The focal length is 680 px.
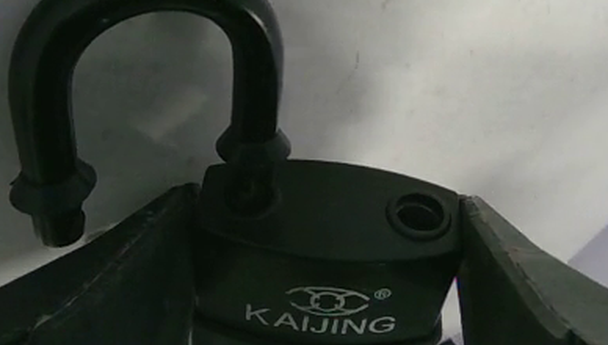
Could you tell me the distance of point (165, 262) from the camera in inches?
4.71

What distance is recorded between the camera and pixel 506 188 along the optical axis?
0.32 m

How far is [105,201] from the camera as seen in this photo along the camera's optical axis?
5.48 inches

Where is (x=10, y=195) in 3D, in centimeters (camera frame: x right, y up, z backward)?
(-4.7, -0.3, -11.1)

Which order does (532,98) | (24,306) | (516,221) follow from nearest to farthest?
(24,306), (532,98), (516,221)

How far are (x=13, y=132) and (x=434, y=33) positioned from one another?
9.8cm

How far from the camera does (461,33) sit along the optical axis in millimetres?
170

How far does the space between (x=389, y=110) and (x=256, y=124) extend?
0.07m

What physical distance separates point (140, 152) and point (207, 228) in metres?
0.02

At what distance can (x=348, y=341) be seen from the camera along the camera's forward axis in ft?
0.46

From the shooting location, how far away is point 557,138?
30.3 centimetres

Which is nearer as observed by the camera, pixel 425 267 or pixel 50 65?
pixel 50 65

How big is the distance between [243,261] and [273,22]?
46 millimetres

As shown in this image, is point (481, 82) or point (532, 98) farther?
point (532, 98)

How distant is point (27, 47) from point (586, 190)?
0.43 metres

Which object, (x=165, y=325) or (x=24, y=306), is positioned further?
(x=165, y=325)

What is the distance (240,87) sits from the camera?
11.5 cm

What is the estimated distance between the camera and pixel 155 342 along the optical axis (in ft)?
0.38

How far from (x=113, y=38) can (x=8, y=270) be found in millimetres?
60

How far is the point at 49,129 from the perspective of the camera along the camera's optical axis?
0.10m

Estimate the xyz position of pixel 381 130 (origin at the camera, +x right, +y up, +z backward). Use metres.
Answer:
(0.022, 0.012, -0.188)

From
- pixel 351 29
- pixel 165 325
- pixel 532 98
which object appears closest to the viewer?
pixel 165 325

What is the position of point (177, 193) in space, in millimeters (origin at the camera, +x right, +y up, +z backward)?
(-25, -4, -138)
